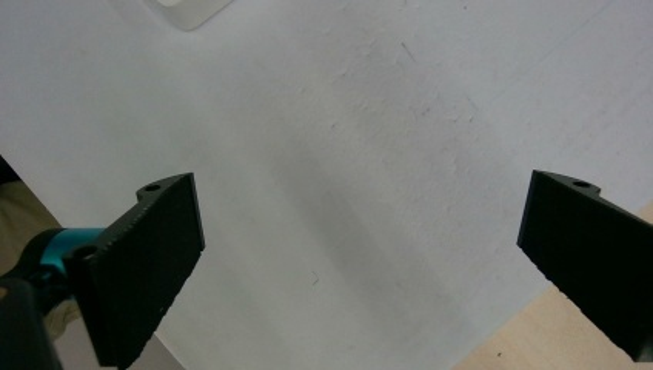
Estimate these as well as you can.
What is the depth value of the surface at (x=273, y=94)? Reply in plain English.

I'd say 20.8 cm.

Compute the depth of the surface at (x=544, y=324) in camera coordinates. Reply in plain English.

Roughly 22.4 cm from the viewpoint.

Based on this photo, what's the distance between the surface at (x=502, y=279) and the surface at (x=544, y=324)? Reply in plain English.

~4.6 cm

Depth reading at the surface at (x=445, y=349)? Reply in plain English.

Somewhere near 21.5 cm.

